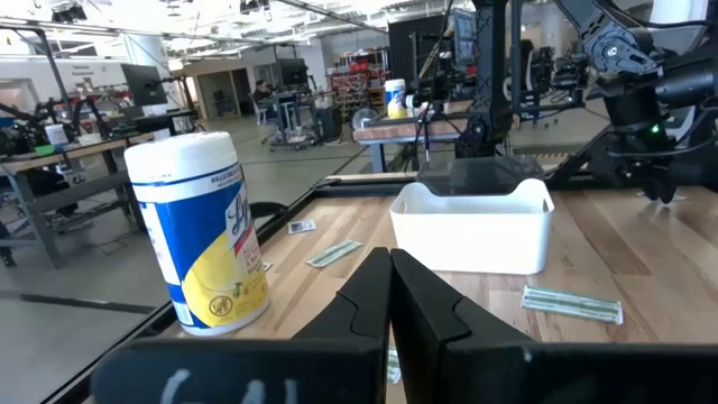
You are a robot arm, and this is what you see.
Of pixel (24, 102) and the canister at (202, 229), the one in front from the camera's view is the canister at (202, 229).
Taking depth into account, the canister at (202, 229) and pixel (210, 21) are 5.36 metres apart.
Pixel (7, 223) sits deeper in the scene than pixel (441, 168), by 2.57 metres.
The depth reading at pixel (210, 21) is 4.75 metres.
